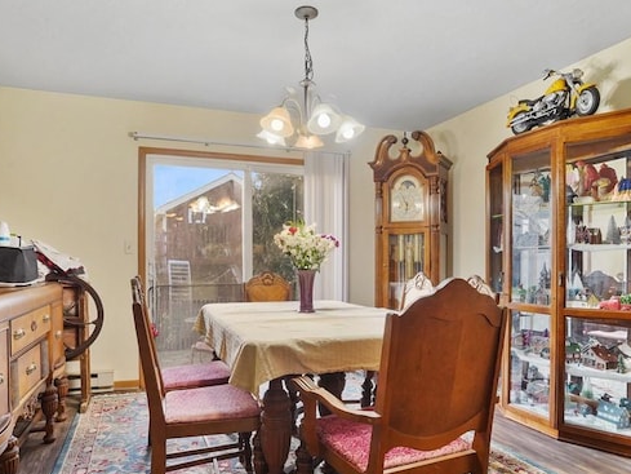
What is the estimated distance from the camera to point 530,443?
102 inches

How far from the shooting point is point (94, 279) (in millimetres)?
3560

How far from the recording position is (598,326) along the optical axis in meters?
2.64

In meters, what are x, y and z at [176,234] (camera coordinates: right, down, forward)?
(-1.21, -0.02, 3.88)

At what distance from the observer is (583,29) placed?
255cm

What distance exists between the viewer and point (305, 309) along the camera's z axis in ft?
7.87

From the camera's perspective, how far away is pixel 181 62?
9.65 feet

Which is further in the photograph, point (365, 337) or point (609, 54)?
point (609, 54)

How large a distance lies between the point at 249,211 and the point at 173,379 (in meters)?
2.09

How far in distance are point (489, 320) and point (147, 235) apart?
10.1 feet

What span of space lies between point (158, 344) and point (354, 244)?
1984 millimetres

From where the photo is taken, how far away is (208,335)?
2344 mm

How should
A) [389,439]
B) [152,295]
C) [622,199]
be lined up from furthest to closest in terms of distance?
[152,295], [622,199], [389,439]

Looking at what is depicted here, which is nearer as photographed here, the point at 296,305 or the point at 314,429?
the point at 314,429

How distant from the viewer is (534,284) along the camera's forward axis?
9.77ft

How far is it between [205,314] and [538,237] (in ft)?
7.17

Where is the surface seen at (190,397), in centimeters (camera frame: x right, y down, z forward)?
(-54, 69, 191)

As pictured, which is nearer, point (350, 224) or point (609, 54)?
point (609, 54)

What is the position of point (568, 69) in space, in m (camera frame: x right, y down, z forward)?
(1.69, -1.12, 3.04)

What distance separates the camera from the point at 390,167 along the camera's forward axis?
13.0ft

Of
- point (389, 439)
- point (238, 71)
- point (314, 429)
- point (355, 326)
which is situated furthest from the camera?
point (238, 71)

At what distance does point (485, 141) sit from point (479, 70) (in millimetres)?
796

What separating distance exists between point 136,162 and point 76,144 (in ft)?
1.48
